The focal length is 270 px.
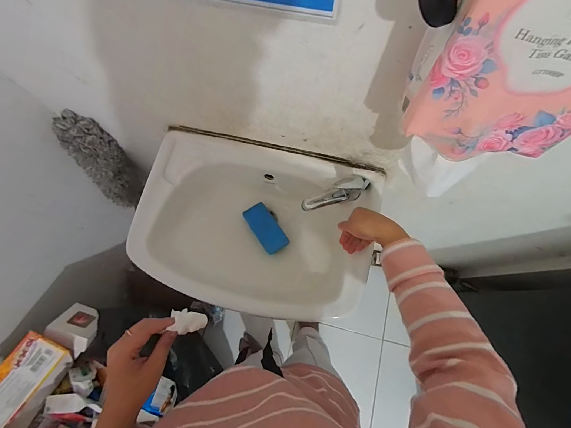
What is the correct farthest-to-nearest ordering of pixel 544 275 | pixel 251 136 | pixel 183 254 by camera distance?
pixel 544 275 > pixel 183 254 > pixel 251 136

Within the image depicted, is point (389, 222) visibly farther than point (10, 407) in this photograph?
No

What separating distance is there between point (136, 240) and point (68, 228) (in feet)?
2.00

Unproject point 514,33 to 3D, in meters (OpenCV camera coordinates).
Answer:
(0.159, -0.125, 0.187)

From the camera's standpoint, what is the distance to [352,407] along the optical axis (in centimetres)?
50.1

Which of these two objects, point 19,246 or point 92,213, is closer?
point 19,246

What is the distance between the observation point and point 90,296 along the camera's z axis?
3.284ft

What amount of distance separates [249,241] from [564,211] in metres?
0.67

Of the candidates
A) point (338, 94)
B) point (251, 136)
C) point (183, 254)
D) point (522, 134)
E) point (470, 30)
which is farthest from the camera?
point (183, 254)

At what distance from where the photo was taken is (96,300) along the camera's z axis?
1.03 m

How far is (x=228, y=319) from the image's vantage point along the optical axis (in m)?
1.26

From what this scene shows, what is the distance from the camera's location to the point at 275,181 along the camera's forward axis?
2.091 ft

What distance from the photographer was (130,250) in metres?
0.58

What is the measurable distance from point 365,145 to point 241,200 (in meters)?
0.31

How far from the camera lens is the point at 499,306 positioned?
3.066ft

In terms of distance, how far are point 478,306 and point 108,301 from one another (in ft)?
4.75

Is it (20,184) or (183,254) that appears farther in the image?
(20,184)

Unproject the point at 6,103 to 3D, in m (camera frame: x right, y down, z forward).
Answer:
(-0.620, -0.247, 0.598)

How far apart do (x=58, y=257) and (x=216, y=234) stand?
2.495 ft

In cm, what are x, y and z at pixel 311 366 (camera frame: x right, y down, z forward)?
(5.3, 31.9, 56.1)

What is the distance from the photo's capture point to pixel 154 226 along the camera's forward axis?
59.9 centimetres

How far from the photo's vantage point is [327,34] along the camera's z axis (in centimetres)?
31.2

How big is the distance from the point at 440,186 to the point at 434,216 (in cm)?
43.5
